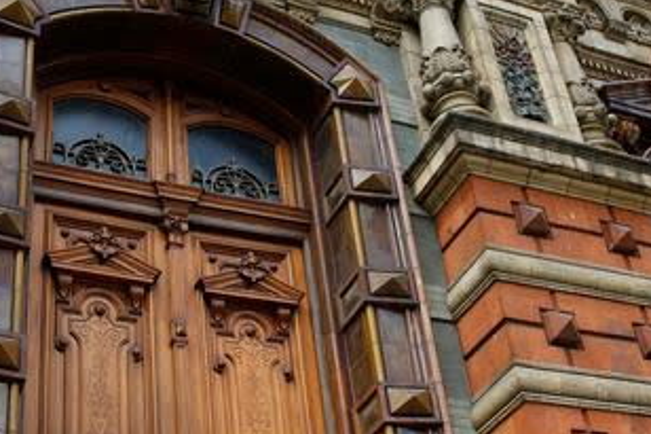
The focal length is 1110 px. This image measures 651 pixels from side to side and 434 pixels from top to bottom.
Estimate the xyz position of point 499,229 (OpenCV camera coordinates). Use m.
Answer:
(1.43, 0.11, 9.21)

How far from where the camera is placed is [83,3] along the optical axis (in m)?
9.64

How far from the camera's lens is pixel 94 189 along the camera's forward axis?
9.15 meters

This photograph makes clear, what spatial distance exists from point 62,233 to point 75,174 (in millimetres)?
567

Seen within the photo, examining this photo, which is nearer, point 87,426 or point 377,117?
point 87,426

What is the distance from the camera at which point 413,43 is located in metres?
11.1

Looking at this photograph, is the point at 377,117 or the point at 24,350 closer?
the point at 24,350

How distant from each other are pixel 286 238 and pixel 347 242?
66 centimetres

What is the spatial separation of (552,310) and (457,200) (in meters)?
1.36

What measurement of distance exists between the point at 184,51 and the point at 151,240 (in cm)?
203

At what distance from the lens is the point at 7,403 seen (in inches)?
277

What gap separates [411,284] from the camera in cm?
903

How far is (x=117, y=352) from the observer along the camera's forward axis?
8362 mm

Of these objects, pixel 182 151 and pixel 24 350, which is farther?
pixel 182 151

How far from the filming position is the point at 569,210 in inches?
383

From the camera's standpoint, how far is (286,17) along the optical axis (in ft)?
34.5

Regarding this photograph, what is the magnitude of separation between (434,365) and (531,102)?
3.25 m

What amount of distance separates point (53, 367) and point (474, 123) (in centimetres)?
412

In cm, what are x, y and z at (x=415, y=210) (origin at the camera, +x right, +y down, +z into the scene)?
(79, -5, 983)

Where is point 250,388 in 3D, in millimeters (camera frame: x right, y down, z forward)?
(-599, 1365, 8725)

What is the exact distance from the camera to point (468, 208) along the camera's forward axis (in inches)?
369
